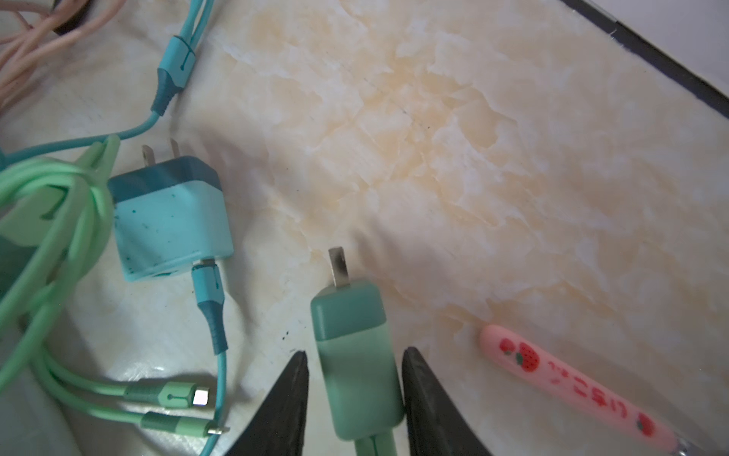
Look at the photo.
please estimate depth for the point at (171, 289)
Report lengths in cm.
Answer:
13.1 cm.
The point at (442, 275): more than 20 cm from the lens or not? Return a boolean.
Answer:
False
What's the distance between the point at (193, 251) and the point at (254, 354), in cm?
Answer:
5.6 cm.
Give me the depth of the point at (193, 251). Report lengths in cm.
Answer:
11.1 cm.
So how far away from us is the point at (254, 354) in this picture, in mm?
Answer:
126 mm.
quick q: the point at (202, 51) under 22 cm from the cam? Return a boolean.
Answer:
True
